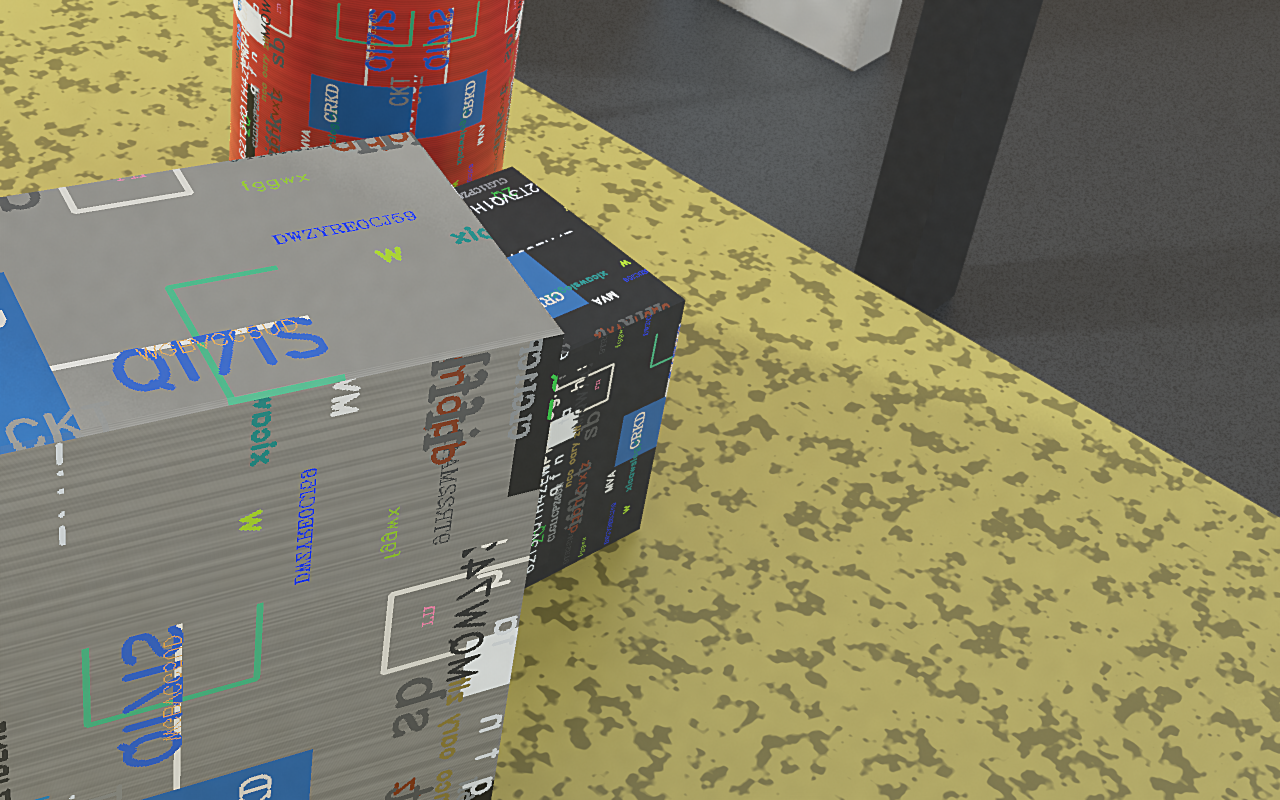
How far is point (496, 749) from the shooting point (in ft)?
1.318

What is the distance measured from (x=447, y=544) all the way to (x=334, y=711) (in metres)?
0.039

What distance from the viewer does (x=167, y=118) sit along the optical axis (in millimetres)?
684

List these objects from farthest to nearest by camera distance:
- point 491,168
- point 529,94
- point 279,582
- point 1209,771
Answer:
point 529,94
point 491,168
point 1209,771
point 279,582

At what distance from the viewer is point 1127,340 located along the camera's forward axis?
2.277 metres

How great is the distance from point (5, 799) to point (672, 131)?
216.2cm

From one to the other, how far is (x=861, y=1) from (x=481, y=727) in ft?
7.449

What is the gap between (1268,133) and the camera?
8.763ft

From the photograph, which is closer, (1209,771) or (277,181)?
(277,181)

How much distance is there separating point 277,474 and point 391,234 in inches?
1.89

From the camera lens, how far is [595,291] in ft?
1.681

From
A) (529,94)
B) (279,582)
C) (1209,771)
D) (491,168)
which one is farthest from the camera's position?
(529,94)

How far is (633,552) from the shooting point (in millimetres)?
559

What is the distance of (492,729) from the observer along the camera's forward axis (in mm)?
397

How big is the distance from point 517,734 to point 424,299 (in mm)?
191

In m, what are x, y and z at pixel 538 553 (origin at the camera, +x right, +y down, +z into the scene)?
(-0.026, 0.039, 0.536)

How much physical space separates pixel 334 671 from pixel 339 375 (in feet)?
0.218

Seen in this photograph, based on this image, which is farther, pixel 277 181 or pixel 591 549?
pixel 591 549

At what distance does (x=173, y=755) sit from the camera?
0.357 m

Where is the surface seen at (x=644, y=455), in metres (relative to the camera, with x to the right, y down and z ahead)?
(0.001, 0.014, 0.545)

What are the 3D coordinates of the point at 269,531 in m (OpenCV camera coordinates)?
(-0.059, 0.021, 0.334)

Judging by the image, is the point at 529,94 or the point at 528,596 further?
the point at 529,94

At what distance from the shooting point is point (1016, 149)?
255.0 cm
